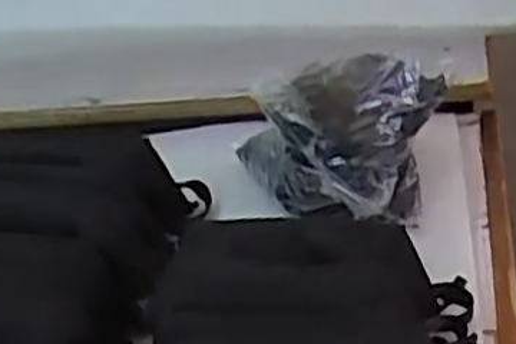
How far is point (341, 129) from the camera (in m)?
0.72
